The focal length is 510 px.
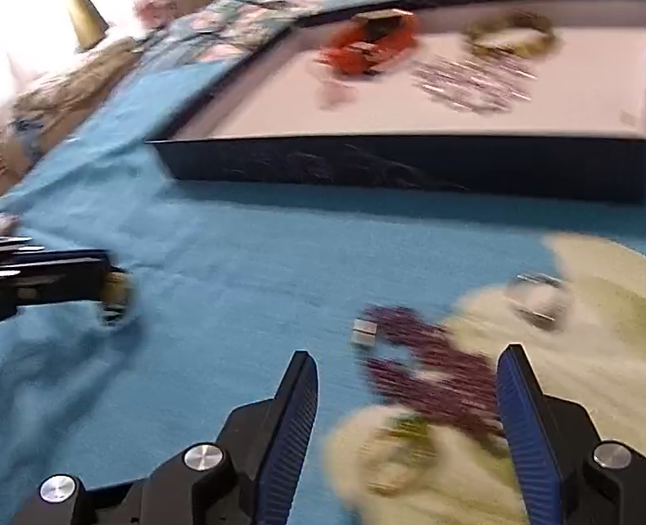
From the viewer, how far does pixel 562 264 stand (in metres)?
0.159

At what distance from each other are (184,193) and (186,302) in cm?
10.3

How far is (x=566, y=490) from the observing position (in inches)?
2.70

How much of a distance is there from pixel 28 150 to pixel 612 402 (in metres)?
2.283

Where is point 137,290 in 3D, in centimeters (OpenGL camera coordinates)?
(-9.9, -1.5, -25.7)

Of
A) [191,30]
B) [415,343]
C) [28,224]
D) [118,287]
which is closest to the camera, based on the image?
[415,343]

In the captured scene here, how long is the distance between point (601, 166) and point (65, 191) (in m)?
0.431

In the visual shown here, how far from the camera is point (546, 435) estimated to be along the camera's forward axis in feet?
0.265

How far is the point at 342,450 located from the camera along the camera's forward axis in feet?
0.485

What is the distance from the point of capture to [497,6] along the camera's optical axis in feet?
0.981

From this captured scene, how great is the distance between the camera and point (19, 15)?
6.564ft

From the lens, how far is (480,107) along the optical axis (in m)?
0.244

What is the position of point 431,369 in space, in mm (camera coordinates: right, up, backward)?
(34, -34, -155)

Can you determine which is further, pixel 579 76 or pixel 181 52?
pixel 181 52

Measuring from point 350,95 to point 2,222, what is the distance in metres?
0.377

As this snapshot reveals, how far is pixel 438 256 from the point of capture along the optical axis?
0.187m

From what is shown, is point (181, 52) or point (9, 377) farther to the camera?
point (181, 52)
